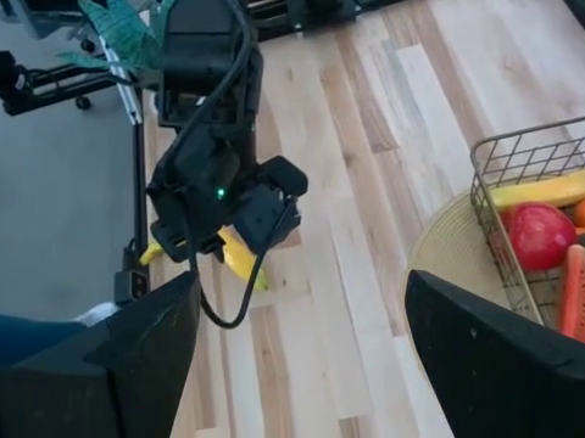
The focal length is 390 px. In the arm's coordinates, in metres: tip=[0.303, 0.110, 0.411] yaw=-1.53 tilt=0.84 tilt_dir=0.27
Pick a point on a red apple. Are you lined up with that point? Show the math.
Red apple: at (539, 235)
Going straight down, the gripper lands at: (358, 383)
Gap right in the image ~ 0.215 m
Gap up in the image ~ 0.145 m
Image right, in the arm's axes = (cos(yaw), sin(yaw)) = (cos(-1.53), sin(-1.53)) = (0.041, -0.999)
Image up, in the arm's axes = (-sin(yaw), cos(yaw)) = (0.999, 0.041)
Move = gap right * image right + gap up * image up = 0.215 * (0.041, -0.999) + 0.145 * (0.999, 0.041) = (0.154, -0.209) m
Goal = tip + move = (0.303, 0.110) + (0.154, -0.209) = (0.457, -0.099) m
Distance to move = sqrt(0.154**2 + (-0.209)**2) = 0.260 m
Lined up (within 0.02 m)? 0.260 >= 0.02, so no
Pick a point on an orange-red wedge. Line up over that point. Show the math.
Orange-red wedge: at (583, 296)
Going straight down, the gripper lands at: (358, 383)
Gap right in the image ~ 0.236 m
Gap up in the image ~ 0.074 m
Image right, in the arm's axes = (cos(yaw), sin(yaw)) = (cos(-1.53), sin(-1.53)) = (0.041, -0.999)
Image up, in the arm's axes = (-sin(yaw), cos(yaw)) = (0.999, 0.041)
Move = gap right * image right + gap up * image up = 0.236 * (0.041, -0.999) + 0.074 * (0.999, 0.041) = (0.084, -0.233) m
Goal = tip + move = (0.303, 0.110) + (0.084, -0.233) = (0.387, -0.123) m
Distance to move = sqrt(0.084**2 + (-0.233)**2) = 0.248 m
Lined up already (within 0.02 m)? 0.248 >= 0.02, so no
